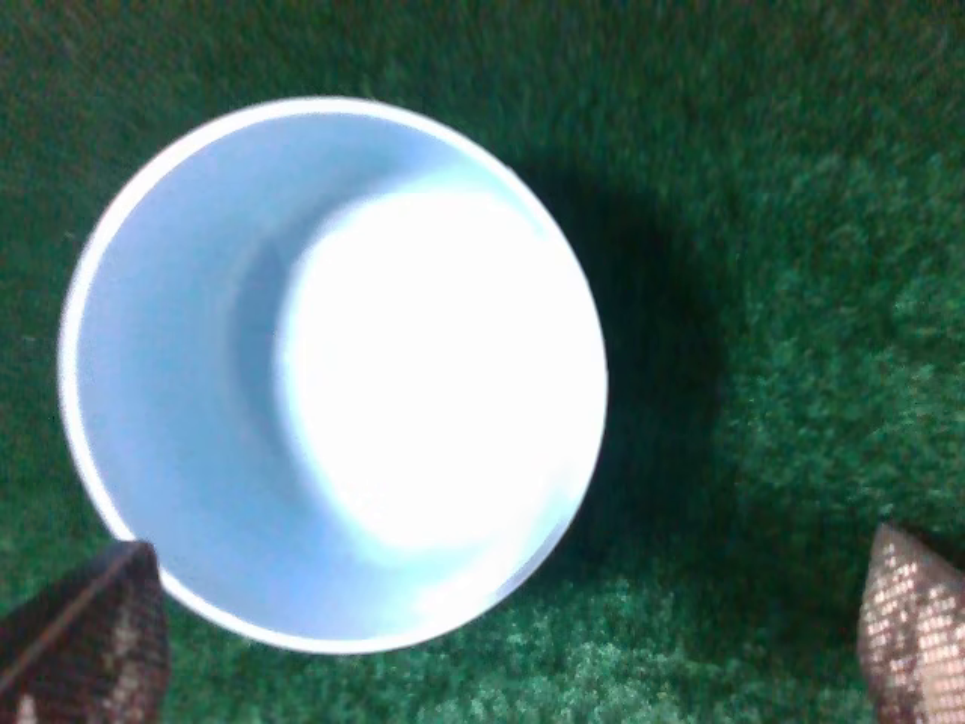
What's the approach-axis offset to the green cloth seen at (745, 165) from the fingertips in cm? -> 12.7
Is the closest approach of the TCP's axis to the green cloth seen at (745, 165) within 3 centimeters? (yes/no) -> No
